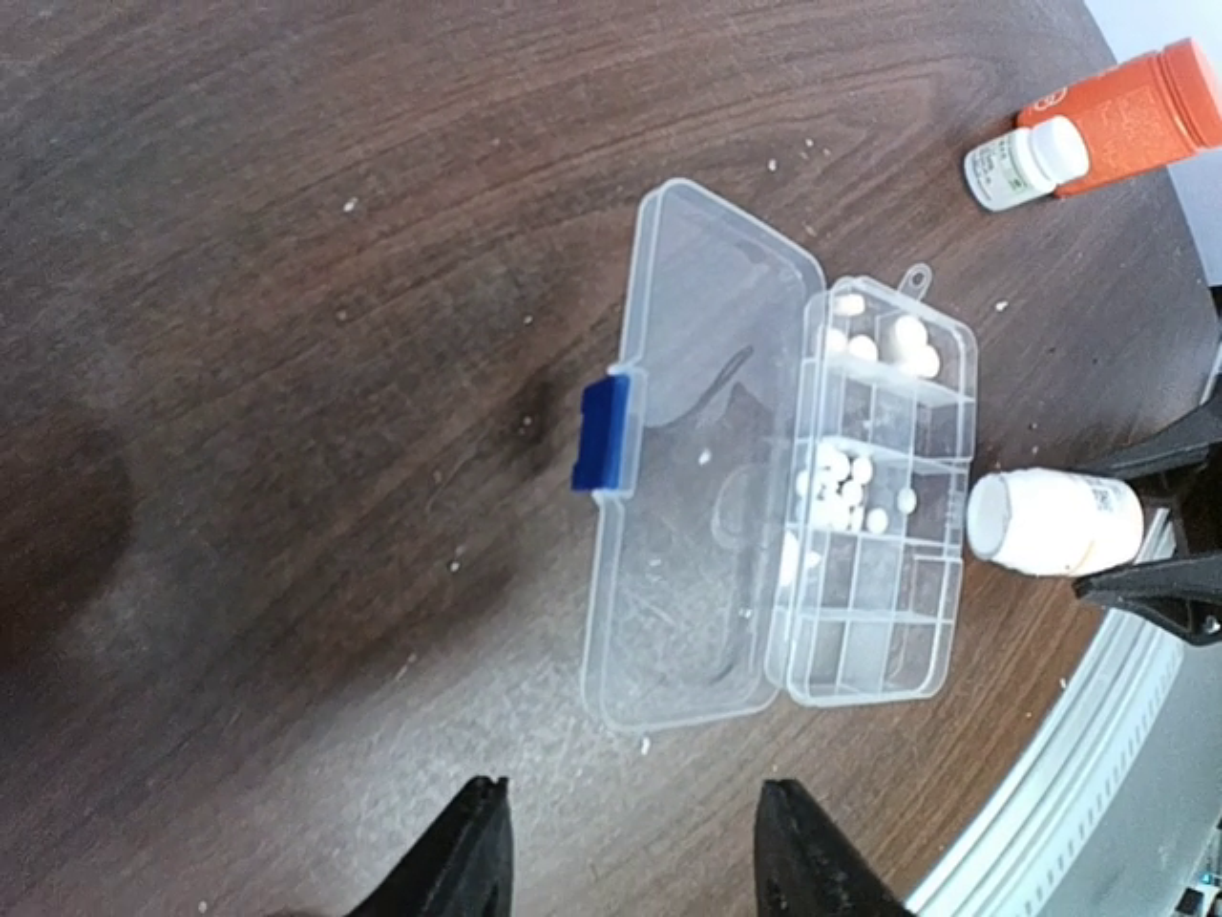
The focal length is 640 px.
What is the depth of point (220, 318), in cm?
12.7
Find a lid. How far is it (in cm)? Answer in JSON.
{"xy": [684, 463], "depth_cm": 17.4}
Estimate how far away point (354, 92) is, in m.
0.14
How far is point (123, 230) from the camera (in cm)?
11.6
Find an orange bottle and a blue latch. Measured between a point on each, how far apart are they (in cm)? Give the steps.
Orange bottle: pixel (1131, 104), depth ≈ 19.1 cm
Blue latch: pixel (604, 400), depth ≈ 13.9 cm
Difference in the image plane ≈ 27.2 cm
Depth difference = 19.1 - 13.9 = 5.2 cm
Distance = sqrt(difference in the image plane^2 + depth difference^2) = sqrt(27.2^2 + 5.2^2) = 27.7 cm
